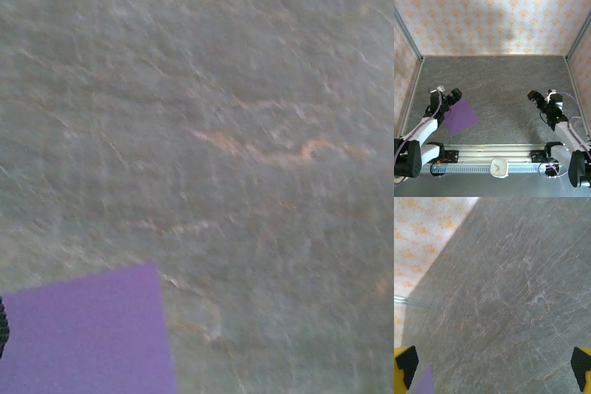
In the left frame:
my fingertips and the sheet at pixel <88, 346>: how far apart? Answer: 11.3 centimeters in a straight line.
